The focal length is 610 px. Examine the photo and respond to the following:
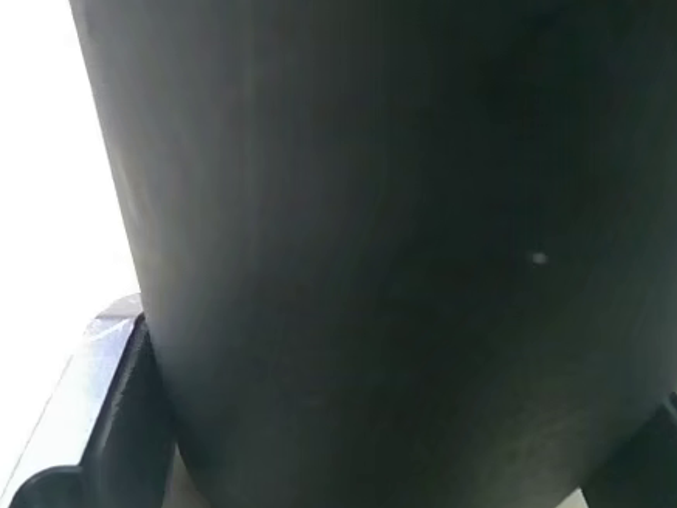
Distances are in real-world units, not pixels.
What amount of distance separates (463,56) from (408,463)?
38 mm

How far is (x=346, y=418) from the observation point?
56 millimetres

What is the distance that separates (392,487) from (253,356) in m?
0.020

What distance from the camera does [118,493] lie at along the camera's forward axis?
63mm

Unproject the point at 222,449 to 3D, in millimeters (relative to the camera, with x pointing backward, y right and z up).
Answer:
(-68, -13, -22)

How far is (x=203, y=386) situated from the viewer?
62 mm

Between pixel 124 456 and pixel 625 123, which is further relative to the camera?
pixel 124 456

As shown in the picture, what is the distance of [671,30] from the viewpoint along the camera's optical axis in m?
0.039

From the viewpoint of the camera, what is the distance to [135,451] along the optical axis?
0.066 metres

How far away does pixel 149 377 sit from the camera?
0.071 metres

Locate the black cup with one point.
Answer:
(433, 205)

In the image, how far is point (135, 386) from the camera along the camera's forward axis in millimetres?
67

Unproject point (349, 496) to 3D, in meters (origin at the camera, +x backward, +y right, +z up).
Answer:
(-0.063, 0.001, -0.025)

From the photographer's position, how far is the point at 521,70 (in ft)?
0.132

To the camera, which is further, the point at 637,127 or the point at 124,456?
the point at 124,456
